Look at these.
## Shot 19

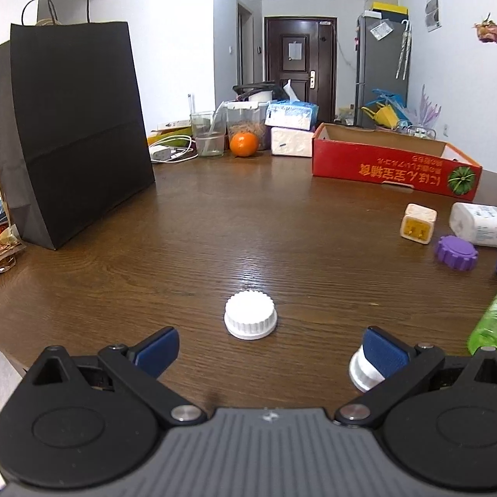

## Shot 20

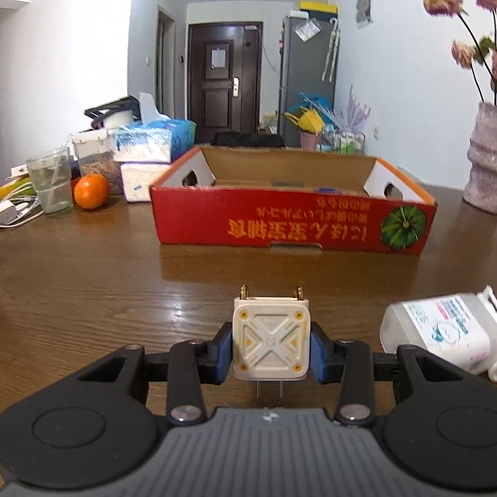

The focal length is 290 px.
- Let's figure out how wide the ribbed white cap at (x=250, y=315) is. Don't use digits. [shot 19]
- Four centimetres
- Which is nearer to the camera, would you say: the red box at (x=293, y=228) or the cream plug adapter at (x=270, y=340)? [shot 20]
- The cream plug adapter
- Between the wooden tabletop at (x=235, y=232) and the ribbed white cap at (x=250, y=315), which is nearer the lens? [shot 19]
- The ribbed white cap
